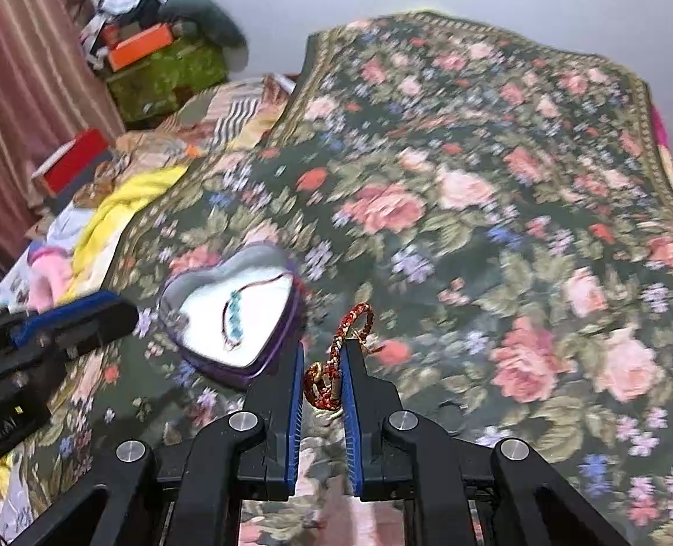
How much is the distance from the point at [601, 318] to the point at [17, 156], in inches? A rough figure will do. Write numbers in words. seventy-seven inches
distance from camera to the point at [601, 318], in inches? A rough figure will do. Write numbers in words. eight inches
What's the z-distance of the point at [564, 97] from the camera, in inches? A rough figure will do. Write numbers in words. twenty inches
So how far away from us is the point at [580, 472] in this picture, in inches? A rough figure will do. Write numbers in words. five inches
